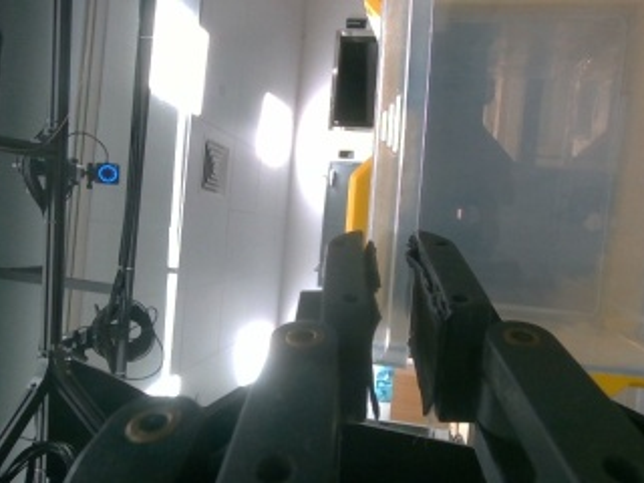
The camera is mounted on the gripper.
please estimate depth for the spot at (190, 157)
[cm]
286.3

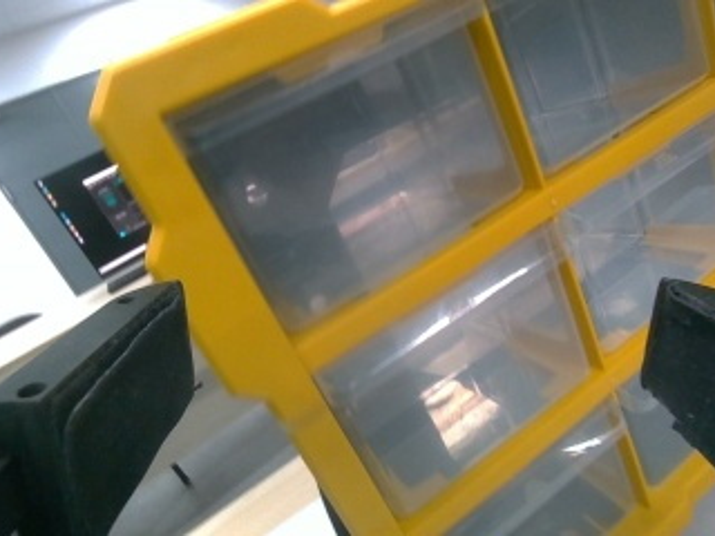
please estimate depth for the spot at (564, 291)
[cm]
21.4

